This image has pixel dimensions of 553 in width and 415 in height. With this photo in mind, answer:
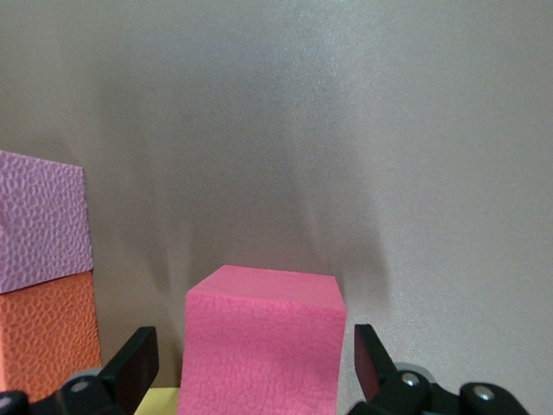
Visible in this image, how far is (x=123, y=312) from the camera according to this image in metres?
0.189

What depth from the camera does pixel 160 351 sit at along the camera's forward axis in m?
0.187

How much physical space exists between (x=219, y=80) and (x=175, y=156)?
48mm

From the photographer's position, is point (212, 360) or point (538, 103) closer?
point (212, 360)

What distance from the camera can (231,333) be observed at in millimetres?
124

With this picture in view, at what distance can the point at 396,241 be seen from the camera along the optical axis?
0.175 metres

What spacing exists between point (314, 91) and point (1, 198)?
0.153 metres

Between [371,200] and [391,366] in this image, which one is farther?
[371,200]

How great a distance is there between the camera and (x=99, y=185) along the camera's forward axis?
0.628ft

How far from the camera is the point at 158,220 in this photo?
0.188 metres

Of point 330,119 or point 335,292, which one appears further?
point 330,119

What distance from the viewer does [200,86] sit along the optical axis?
18.6 centimetres

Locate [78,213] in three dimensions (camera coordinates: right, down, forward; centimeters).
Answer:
(-11.1, 0.3, 18.4)

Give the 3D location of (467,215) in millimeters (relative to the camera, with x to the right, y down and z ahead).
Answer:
(98, 4, 172)

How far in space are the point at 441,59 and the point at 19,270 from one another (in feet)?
0.740

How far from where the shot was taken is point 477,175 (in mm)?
172

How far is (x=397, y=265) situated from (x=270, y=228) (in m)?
0.070

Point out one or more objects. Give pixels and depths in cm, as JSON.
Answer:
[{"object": "hot-pink block", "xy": [263, 337], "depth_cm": 12.3}]
